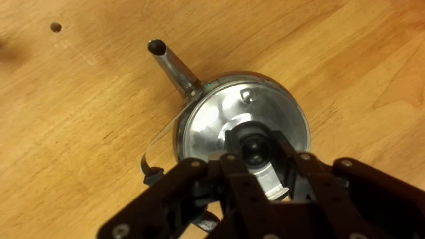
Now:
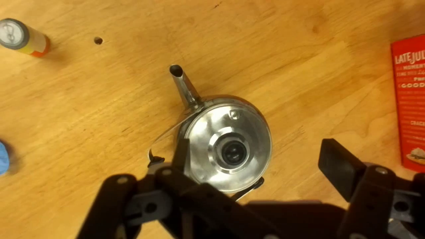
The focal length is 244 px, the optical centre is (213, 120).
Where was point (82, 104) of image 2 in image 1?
[49, 110]
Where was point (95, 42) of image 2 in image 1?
[52, 30]
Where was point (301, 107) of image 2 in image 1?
[330, 78]
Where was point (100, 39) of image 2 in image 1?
[58, 26]
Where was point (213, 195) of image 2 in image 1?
on the gripper
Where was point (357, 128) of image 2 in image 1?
[408, 96]
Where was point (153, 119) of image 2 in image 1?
[140, 117]
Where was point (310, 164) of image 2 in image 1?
[351, 149]
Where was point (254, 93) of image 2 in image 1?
[265, 68]
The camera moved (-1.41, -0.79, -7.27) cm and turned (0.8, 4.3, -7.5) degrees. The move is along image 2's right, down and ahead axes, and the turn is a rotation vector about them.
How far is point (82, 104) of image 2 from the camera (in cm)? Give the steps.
In image 1: (49, 110)
Lens distortion: small
With the camera's turn undone = (49, 110) rotated by (-0.8, -4.3, 7.5) degrees = (24, 89)
Shift in x = 24 - 82 = -58 px
Pixels from centre = 24 - 213 = -189 px
Depth = (focal length * move right - pixels from centre * move ahead) / shift = (244 * (-1.41) - (-189) * (-7.27)) / (-58) = (-344.04 - 1374.03) / (-58) = -1718.07 / (-58) = 29.6 cm
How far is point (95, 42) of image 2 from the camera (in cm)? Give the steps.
In image 1: (52, 30)
Lens distortion: small
With the camera's turn undone = (52, 30) rotated by (-0.8, -4.3, 7.5) degrees = (39, 7)
Shift in x = 39 - 95 = -56 px
Pixels from centre = 39 - 213 = -174 px
Depth = (focal length * move right - pixels from centre * move ahead) / shift = (244 * (-1.41) - (-174) * (-7.27)) / (-56) = (-344.04 - 1264.98) / (-56) = -1609.02 / (-56) = 28.7 cm
